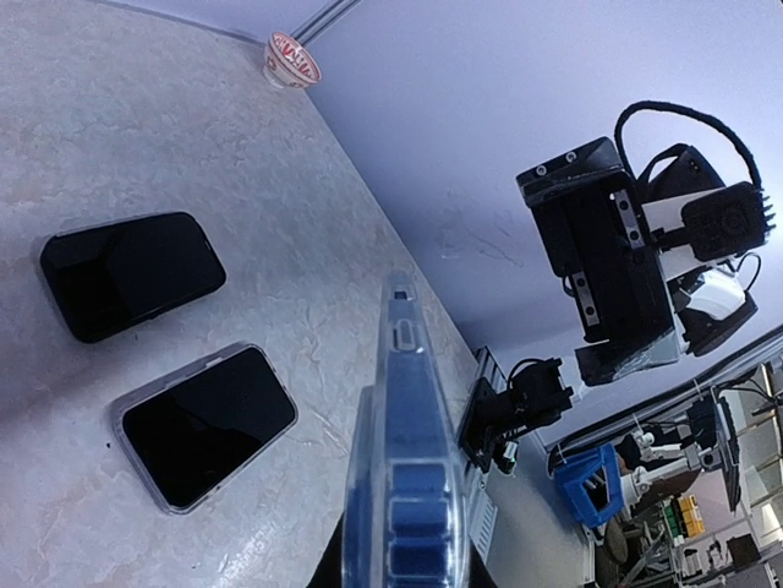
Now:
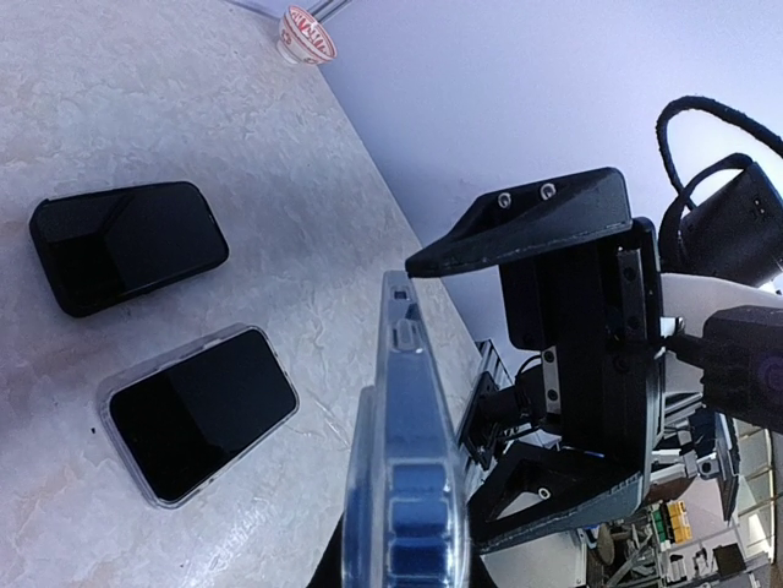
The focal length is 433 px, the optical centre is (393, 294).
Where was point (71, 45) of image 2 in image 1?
[67, 86]
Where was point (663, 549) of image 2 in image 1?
[677, 544]
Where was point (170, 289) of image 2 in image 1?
[173, 314]
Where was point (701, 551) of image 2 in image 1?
[715, 544]
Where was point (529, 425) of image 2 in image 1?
[524, 426]
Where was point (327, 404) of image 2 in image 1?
[325, 415]
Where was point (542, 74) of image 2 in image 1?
[522, 84]
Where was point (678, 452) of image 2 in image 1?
[679, 446]
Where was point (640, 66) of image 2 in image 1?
[617, 70]
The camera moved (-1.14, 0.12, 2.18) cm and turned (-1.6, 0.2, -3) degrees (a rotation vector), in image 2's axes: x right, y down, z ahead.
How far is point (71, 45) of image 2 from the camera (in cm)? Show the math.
In image 1: (67, 86)
Lens distortion: too large to triangulate
Depth by eye: about 25.0 cm
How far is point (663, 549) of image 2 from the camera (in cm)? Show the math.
In image 1: (677, 544)
Lens distortion: too large to triangulate
Depth by eye: about 283.3 cm
